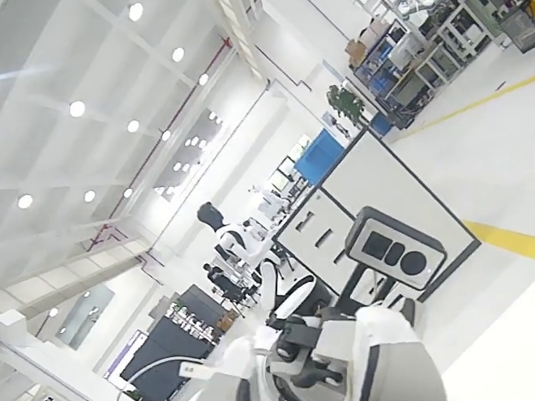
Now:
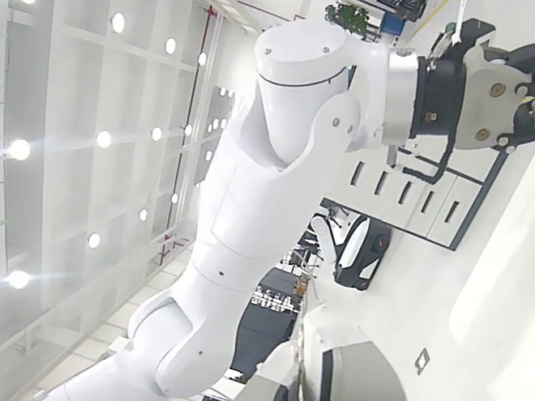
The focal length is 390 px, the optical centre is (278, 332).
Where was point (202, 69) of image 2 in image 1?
[200, 88]
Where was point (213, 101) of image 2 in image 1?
[200, 120]
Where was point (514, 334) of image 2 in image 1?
out of view
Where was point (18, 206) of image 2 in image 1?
out of view
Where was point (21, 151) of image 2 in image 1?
out of view
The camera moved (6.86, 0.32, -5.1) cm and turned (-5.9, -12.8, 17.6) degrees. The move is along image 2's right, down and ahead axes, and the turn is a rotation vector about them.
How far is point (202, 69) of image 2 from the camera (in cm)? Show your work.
Match in image 1: (200, 88)
Lens distortion: small
With the camera's turn undone = (200, 88) rotated by (5.9, 12.8, -17.6) degrees = (207, 64)
Parallax in x = 207 − 202 = 5 px, too small to triangulate
Estimated depth ≈ 563.7 cm
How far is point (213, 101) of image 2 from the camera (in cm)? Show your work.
Match in image 1: (200, 120)
Lens distortion: small
With the camera's turn undone = (200, 120) rotated by (5.9, 12.8, -17.6) degrees = (217, 97)
Parallax in x = 217 − 213 = 4 px, too small to triangulate
Estimated depth ≈ 580.4 cm
